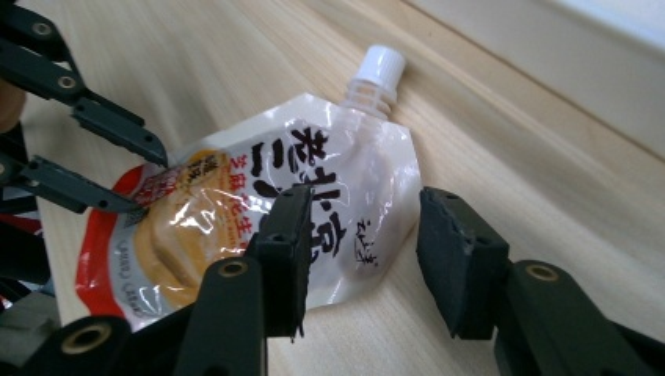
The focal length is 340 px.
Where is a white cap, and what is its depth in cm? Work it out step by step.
Pixel: (381, 66)
Edge pixels: (363, 59), (400, 77)
Apparent size = √((400 − 363)² + (77 − 59)²) = 41 px
Physical size ≈ 1.7 cm
Depth = focal length × physical size ÷ apparent size = 340 × 1.7 ÷ 41 = 14.1 cm
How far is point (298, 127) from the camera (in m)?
0.148
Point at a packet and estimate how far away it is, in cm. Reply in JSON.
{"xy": [314, 143], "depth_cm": 14.3}
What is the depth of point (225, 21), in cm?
21.2
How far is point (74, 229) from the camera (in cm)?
20.8
